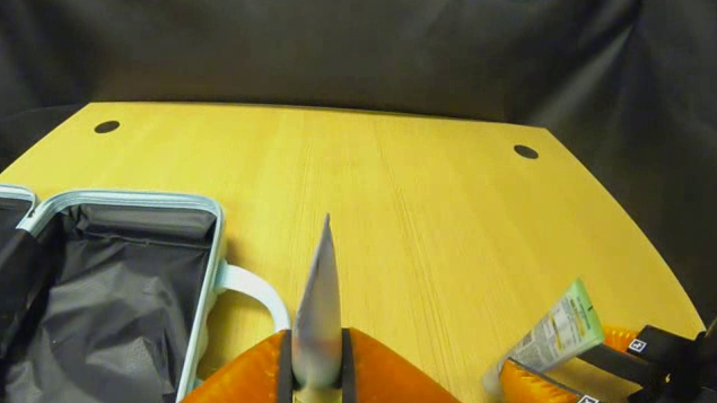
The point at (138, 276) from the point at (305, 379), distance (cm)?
My estimate is 30.0 centimetres.
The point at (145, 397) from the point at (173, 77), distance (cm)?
My estimate is 67.7 centimetres.
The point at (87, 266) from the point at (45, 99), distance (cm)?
My estimate is 66.7 centimetres.
